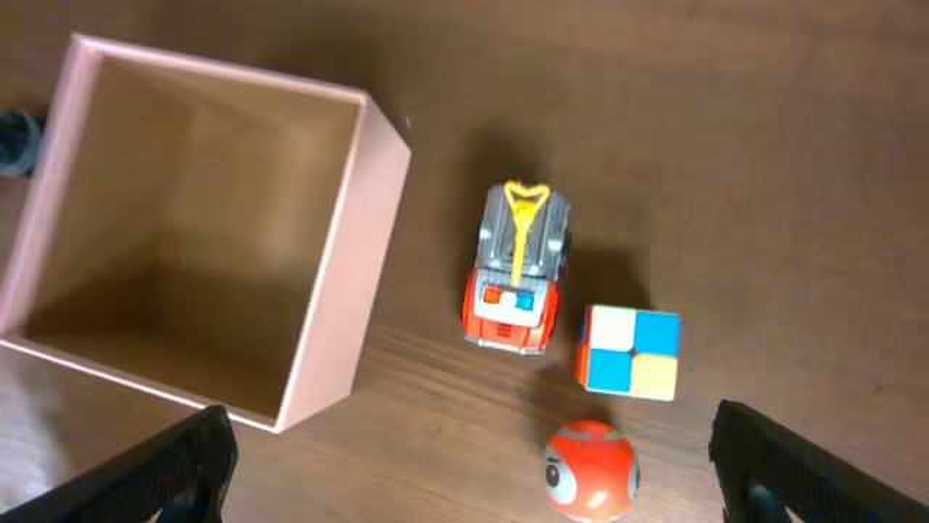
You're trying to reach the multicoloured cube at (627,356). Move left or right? Right.
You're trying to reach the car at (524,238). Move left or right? Right.
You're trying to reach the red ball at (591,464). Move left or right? Right.
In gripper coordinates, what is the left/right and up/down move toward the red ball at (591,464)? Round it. Right 7 cm, down 15 cm.
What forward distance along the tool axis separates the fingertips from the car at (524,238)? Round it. 17 cm.
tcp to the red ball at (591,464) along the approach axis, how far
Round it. 12 cm.
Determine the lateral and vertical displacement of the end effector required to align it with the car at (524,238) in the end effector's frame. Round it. Right 4 cm, down 3 cm.
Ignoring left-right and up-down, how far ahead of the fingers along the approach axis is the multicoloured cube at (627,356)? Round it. 15 cm.
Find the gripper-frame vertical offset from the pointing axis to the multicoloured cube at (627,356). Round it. Down 9 cm.
